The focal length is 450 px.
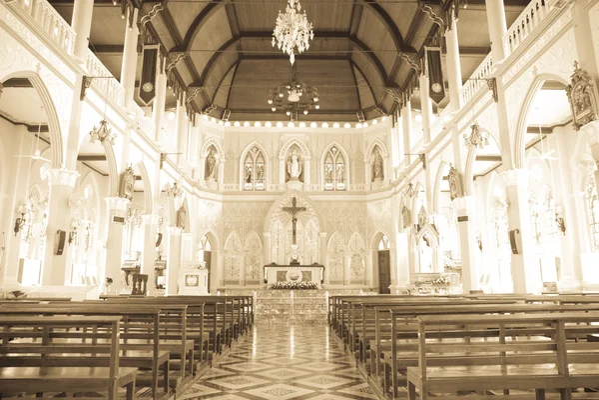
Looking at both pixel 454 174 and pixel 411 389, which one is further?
pixel 454 174

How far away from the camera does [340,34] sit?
2356 cm

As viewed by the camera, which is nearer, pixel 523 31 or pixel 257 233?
pixel 523 31

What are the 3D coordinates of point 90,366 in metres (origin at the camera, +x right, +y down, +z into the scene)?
(-1.70, 1.35, 3.64)

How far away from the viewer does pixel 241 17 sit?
22062 millimetres

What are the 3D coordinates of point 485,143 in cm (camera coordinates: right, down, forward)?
(519, -157, 1248)

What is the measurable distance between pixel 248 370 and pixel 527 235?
8.24 m

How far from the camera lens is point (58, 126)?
35.8ft

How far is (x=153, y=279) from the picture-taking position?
16.6m

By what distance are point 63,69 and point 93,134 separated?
1709 millimetres

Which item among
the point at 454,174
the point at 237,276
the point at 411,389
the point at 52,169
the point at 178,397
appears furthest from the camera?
the point at 237,276

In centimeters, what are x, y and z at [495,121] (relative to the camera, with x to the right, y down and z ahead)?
(557, -222, 1270)

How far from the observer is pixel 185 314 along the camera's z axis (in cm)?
538

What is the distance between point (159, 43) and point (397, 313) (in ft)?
58.1

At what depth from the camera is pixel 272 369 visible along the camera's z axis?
6723mm

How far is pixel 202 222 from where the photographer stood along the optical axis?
995 inches

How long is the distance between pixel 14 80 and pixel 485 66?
13.5 meters

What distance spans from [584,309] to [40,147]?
738 inches

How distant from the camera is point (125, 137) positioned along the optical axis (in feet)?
49.2

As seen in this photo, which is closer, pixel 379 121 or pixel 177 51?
pixel 177 51

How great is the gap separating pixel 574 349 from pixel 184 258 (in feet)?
70.2

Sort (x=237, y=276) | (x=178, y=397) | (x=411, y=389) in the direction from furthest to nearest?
(x=237, y=276)
(x=178, y=397)
(x=411, y=389)

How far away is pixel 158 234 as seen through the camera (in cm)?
2125
